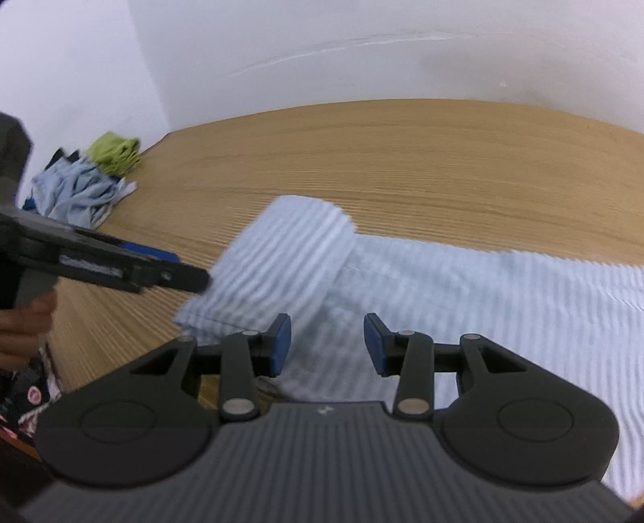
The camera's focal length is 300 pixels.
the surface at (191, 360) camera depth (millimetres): 82
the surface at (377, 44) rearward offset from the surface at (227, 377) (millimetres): 469
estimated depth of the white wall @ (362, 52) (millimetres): 569
